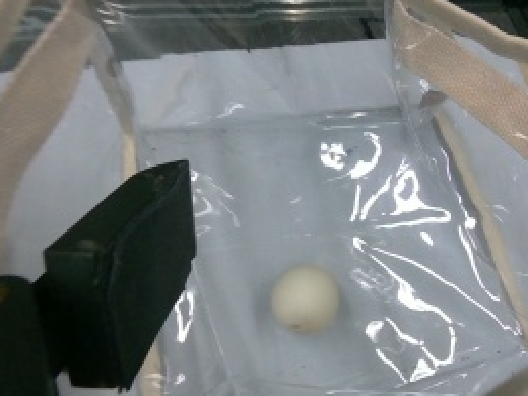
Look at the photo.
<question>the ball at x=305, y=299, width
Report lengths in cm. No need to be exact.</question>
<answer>4 centimetres</answer>
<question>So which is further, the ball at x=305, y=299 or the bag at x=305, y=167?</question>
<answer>the bag</answer>
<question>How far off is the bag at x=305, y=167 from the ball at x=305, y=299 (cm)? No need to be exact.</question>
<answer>10 centimetres</answer>
